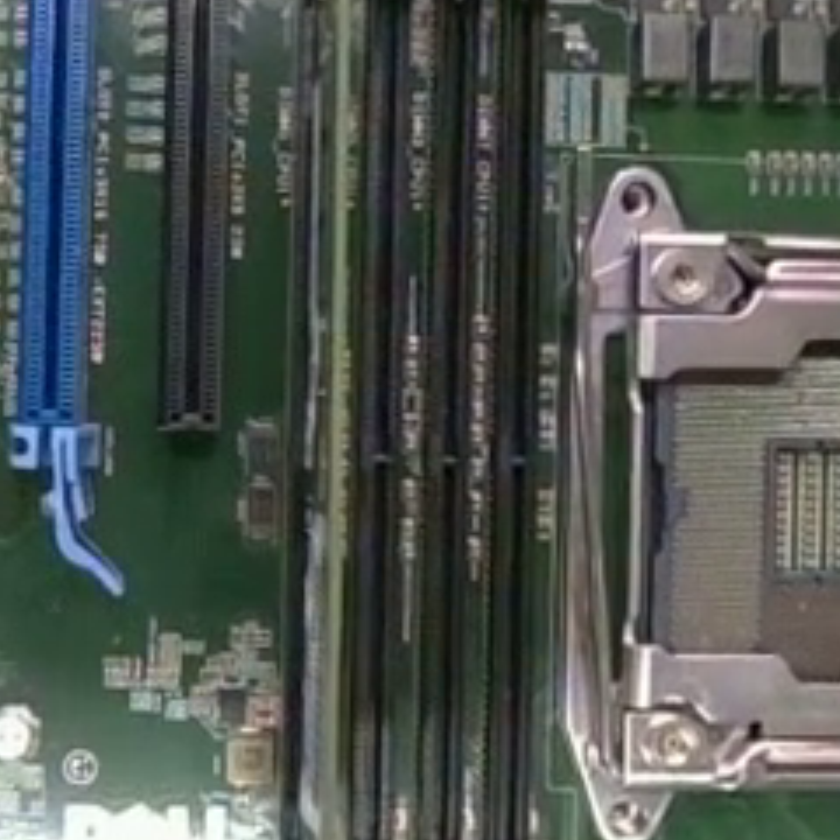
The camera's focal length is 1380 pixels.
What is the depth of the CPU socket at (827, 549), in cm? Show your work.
Actual size ≈ 8.3 cm
Opposite edges: (827, 239), (827, 789)
Size in the image = 789 − 239 = 550 px
Depth = focal length × actual size ÷ size in the image = 1380 × 8.3 ÷ 550 = 20.8 cm
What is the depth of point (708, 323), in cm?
20.6
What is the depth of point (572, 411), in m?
0.208
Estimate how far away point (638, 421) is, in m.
0.206
